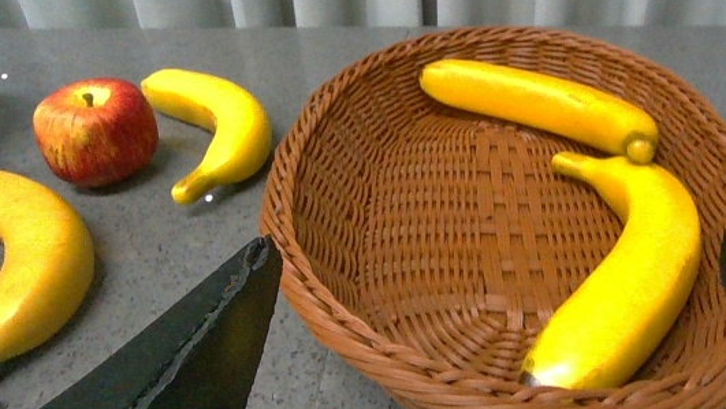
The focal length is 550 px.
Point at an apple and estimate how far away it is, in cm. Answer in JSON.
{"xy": [95, 132], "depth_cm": 35.3}
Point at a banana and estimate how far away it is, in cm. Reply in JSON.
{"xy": [212, 118], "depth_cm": 41.9}
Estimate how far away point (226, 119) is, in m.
0.397
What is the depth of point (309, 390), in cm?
24.6
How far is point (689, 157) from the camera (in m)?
0.329
